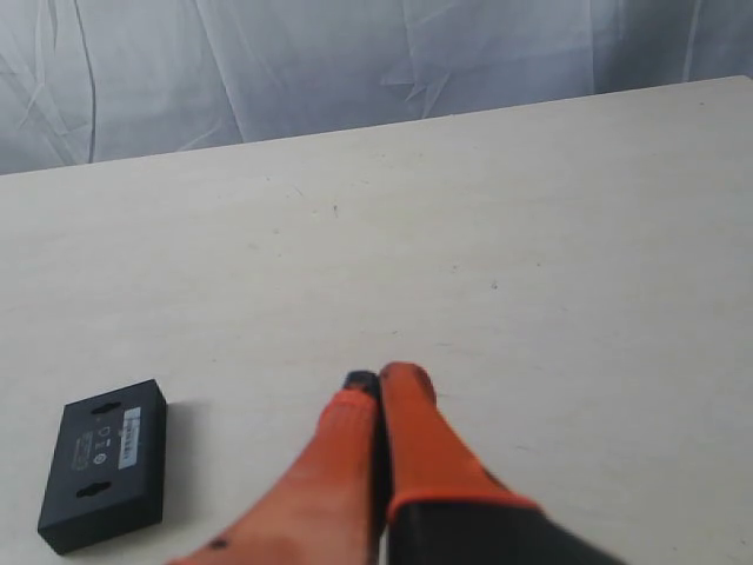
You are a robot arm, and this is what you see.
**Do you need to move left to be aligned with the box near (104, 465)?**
yes

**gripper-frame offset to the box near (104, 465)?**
13.9 cm to the left, 13.1 cm down, 14.5 cm forward

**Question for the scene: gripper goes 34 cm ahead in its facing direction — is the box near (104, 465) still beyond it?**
no

